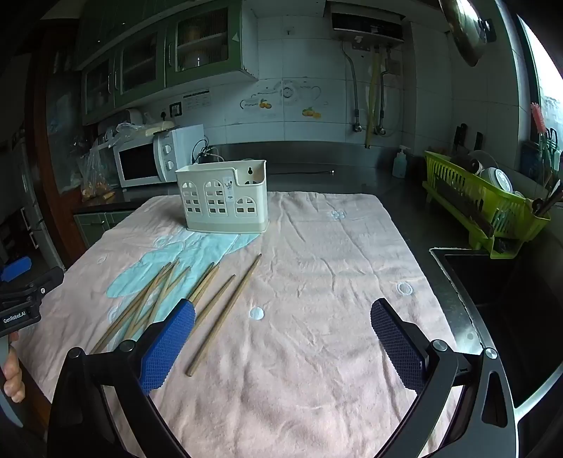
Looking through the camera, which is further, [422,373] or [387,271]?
[387,271]

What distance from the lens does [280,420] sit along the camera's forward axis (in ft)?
0.511

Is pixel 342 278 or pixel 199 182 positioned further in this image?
pixel 199 182

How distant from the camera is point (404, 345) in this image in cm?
7.1

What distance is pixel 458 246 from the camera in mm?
411

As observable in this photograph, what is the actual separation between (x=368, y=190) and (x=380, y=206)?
197 millimetres

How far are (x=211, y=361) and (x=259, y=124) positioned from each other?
113.2 cm

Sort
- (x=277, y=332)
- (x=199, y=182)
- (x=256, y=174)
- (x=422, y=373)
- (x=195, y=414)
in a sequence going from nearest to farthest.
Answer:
(x=422, y=373) < (x=195, y=414) < (x=277, y=332) < (x=199, y=182) < (x=256, y=174)

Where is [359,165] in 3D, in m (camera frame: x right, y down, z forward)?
(0.432, -0.406, 1.081)

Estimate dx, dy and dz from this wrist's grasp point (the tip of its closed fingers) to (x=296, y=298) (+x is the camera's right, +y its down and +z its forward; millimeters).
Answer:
(21, 46, 170)

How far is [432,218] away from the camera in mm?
543

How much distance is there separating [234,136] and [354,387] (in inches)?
47.93

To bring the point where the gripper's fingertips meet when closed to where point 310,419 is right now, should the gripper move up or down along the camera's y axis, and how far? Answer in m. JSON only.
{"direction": "down", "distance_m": 0.137}

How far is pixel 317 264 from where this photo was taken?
0.361m

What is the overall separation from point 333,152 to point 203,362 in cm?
111.5

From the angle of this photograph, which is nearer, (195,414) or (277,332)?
(195,414)

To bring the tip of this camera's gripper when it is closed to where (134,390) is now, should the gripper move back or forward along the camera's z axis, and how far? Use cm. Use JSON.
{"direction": "back", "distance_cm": 8.7}

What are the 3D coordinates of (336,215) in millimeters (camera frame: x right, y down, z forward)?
(135, -58, 514)

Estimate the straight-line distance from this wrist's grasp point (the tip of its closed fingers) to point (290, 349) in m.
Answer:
0.136

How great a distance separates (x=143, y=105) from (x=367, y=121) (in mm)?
1306

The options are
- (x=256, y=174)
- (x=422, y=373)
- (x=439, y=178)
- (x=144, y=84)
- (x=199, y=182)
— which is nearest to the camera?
(x=422, y=373)

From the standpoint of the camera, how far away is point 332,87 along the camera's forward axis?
0.892 metres

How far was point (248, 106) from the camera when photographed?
0.997 metres

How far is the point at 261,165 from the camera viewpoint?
0.427 m

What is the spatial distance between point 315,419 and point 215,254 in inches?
12.68

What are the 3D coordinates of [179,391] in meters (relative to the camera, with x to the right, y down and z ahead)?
(-0.112, 0.167, 0.176)

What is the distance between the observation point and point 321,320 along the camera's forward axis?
0.264 m
